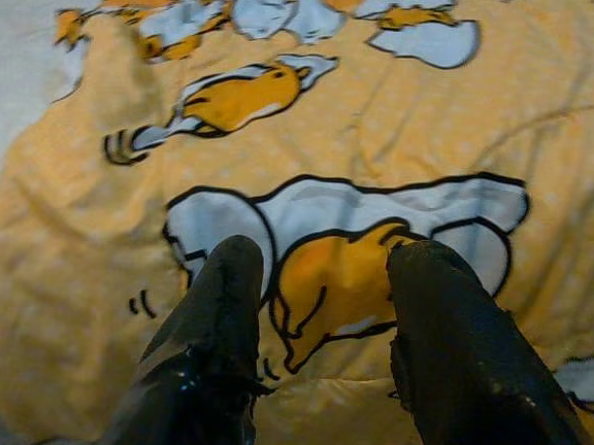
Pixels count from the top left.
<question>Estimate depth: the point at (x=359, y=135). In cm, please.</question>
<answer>Somewhere near 38.6 cm.</answer>
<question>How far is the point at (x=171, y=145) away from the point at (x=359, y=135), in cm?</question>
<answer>Straight line: 17.1 cm.</answer>
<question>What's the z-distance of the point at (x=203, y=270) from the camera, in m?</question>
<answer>0.086 m from the camera.</answer>
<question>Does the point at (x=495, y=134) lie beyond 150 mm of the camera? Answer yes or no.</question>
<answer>yes</answer>
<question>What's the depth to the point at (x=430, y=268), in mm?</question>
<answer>Roughly 85 mm from the viewpoint.</answer>
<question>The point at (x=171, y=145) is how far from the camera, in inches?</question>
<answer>The depth is 14.6 in.</answer>
